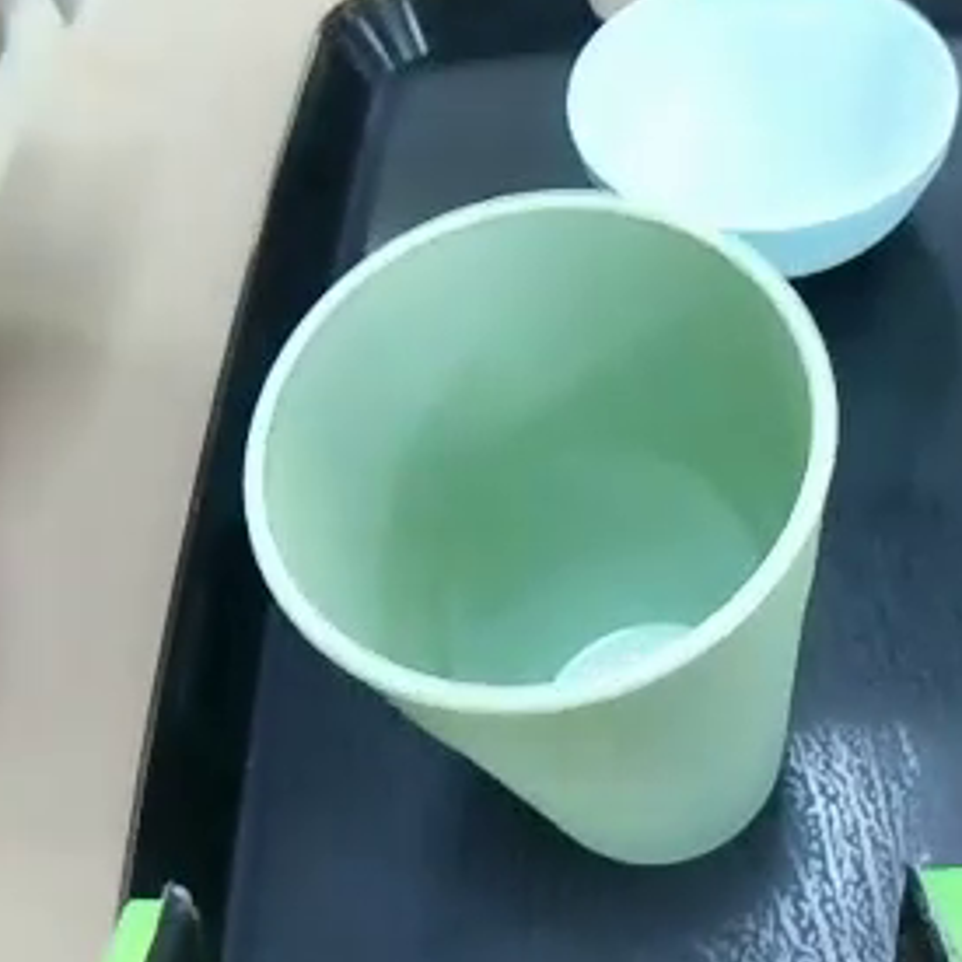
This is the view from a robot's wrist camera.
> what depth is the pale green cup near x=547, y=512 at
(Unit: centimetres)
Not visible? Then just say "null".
27.5 cm.
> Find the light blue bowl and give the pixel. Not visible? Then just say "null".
x=767, y=110
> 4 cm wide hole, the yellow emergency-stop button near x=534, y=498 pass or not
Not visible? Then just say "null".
null
